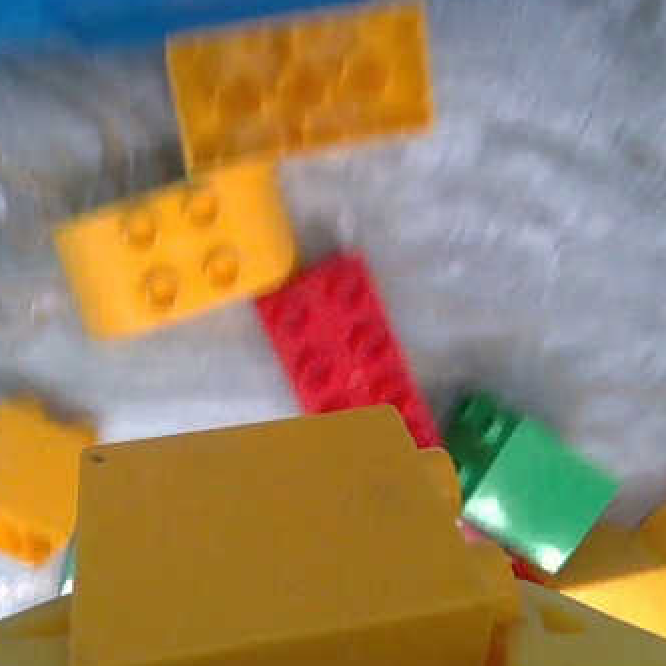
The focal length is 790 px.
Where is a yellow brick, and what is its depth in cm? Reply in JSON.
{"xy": [274, 603], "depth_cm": 7.1}
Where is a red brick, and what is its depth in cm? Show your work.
Location: (343, 332)
Endpoints: (291, 388), (400, 342)
Span in the image = sqrt((400 - 291)^2 + (388 - 342)^2) = 118 px
Real span ≈ 3.2 cm
Distance = focal length * real span / span in the image = 790 * 3.2 / 118 = 21.4 cm
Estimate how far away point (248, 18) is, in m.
0.18
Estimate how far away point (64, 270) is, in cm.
21.1
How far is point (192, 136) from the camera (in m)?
0.19
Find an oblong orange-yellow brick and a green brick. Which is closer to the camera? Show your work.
Oblong orange-yellow brick: pixel (298, 80), depth ≈ 19.3 cm
Green brick: pixel (527, 487), depth ≈ 21.5 cm
Compare the depths: 19.3 < 21.5
Answer: oblong orange-yellow brick
